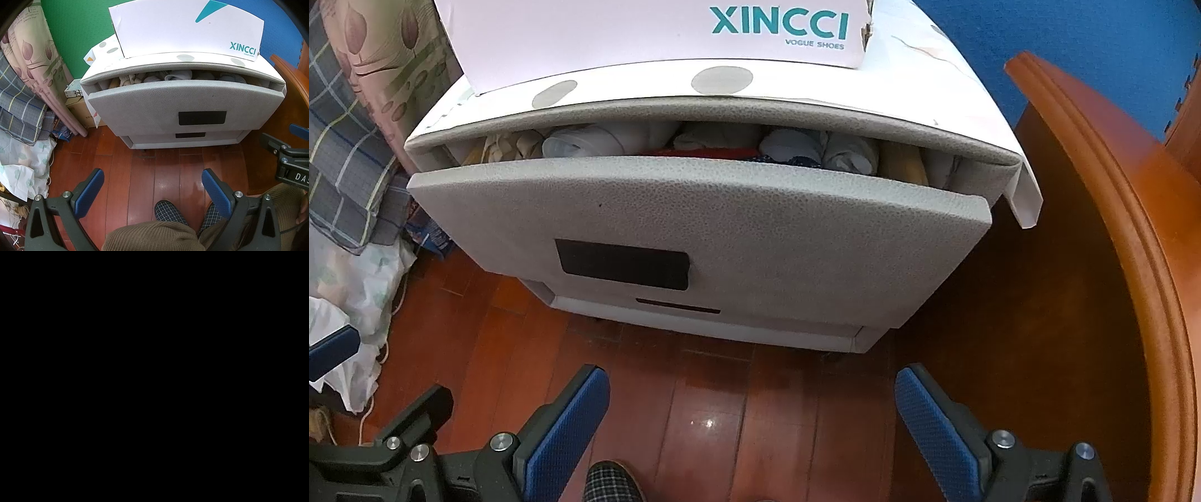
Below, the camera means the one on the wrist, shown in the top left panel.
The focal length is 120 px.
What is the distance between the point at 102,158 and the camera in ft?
2.050

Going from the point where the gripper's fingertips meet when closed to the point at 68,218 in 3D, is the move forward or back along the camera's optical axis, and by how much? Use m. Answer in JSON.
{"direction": "back", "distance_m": 0.091}

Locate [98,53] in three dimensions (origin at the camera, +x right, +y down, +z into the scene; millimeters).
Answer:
(-234, -347, 393)

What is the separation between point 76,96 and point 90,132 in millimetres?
264

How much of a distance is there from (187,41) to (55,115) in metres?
0.783

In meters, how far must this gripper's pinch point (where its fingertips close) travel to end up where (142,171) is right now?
0.454

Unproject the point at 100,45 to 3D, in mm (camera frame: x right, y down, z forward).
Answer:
(-234, -392, 392)

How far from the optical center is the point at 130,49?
0.187m

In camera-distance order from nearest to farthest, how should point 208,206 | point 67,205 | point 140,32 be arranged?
point 67,205
point 140,32
point 208,206

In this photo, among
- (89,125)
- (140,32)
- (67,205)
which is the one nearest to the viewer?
(67,205)

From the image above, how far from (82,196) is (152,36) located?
0.251m

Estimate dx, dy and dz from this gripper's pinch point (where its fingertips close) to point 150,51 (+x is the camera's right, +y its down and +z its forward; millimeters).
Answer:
(-4, -195, 65)

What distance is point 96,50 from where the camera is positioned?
15.46 inches

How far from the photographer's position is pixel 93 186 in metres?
0.079

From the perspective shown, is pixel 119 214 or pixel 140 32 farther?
pixel 119 214

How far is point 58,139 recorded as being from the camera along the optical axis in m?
0.768

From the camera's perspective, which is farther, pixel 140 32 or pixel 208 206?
pixel 208 206

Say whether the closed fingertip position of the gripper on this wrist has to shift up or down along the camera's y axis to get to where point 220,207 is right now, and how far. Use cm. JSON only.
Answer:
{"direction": "down", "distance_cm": 1.9}

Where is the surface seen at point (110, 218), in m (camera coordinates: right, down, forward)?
(-0.211, 0.423, 0.455)

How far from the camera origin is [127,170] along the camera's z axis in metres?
0.568

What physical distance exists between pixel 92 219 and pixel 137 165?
414mm

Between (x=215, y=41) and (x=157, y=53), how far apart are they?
13.4 cm

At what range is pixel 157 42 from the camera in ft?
0.589

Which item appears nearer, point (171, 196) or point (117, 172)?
point (171, 196)

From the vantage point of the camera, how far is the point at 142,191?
1.656 feet

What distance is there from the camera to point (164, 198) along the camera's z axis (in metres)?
0.475

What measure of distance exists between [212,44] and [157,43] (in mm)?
121
